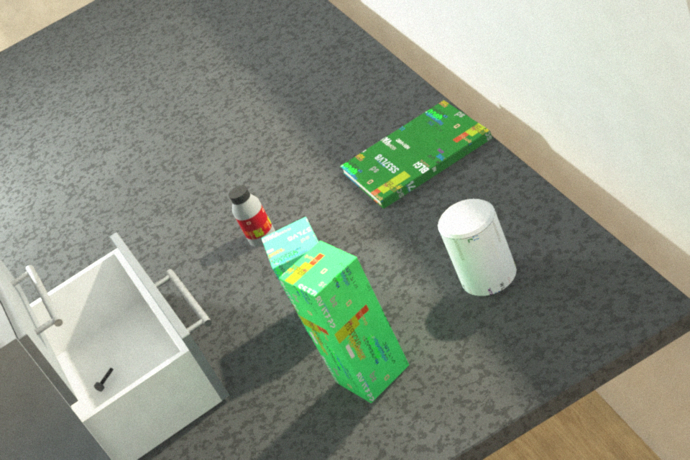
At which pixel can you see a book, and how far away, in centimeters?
(415, 153), 170.7 centimeters

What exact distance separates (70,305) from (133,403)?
29.9 cm

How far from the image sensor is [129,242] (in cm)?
184.5

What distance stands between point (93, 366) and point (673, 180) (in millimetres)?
851

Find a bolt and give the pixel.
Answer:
(100,384)

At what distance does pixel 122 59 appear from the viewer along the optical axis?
94.92 inches

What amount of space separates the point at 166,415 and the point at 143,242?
46.7cm

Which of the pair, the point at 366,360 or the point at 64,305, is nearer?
the point at 366,360

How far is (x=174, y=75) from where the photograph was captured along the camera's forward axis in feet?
7.41

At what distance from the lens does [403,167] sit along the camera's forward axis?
1.69 m

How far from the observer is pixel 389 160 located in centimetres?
171.9

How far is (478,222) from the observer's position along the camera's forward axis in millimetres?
1374

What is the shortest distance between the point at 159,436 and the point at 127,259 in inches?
10.64

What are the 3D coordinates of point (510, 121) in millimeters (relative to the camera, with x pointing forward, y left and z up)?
(1776, -265, 173)

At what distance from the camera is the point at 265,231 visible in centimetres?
168.9

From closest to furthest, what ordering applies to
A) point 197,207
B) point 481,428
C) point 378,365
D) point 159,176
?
1. point 481,428
2. point 378,365
3. point 197,207
4. point 159,176

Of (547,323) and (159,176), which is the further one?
(159,176)

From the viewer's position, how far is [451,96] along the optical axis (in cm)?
202.4

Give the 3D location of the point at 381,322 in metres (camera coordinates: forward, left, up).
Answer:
(1.336, -0.044, -0.111)
